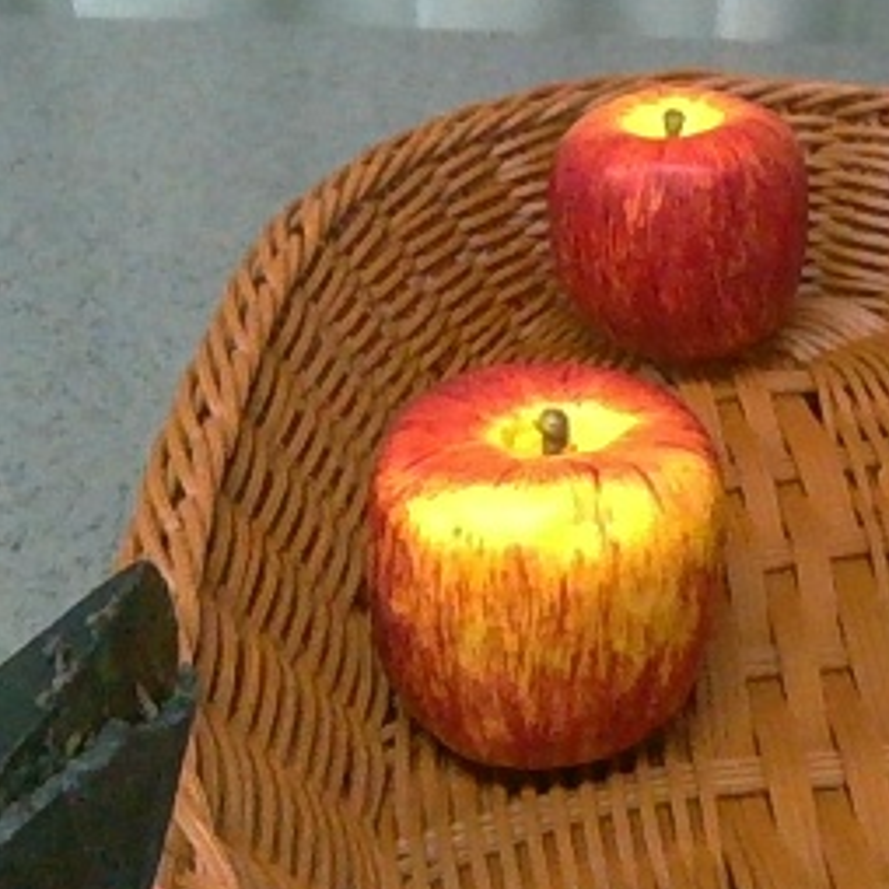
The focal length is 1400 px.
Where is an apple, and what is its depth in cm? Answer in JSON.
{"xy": [547, 495], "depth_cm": 23.9}
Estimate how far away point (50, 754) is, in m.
0.078
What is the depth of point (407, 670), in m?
0.254
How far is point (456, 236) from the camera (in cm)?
38.7
